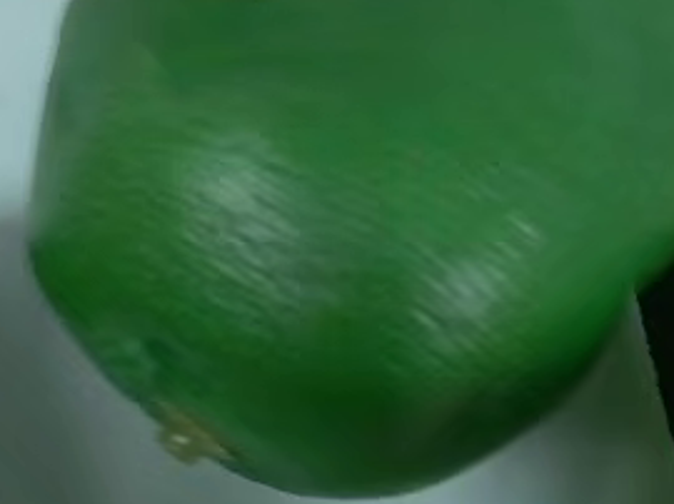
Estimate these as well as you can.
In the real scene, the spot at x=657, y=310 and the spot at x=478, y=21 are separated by 3 cm, point to point.
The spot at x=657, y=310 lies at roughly 9 cm from the camera.
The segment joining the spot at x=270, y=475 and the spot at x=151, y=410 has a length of 1 cm.
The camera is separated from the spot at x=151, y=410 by 8 cm.
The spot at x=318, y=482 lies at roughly 8 cm from the camera.
